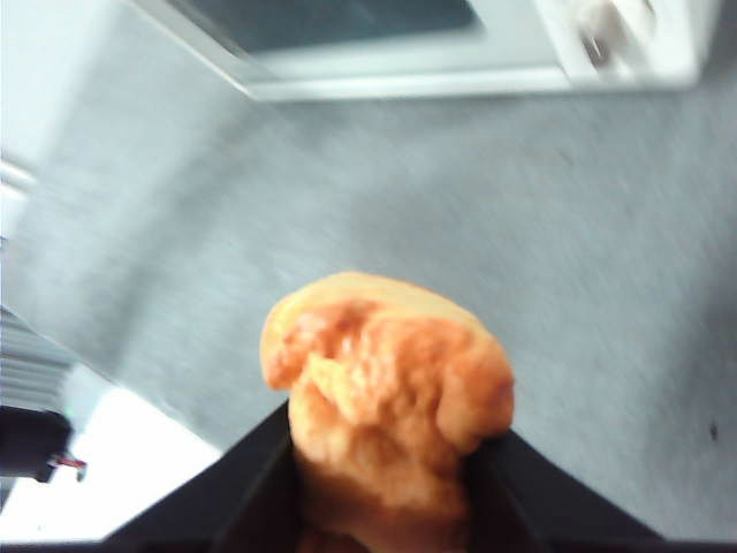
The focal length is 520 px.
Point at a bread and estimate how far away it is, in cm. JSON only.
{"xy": [387, 380], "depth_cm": 8.4}
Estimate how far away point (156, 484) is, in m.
0.413
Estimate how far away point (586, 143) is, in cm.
30.9
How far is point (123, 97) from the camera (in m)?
0.690
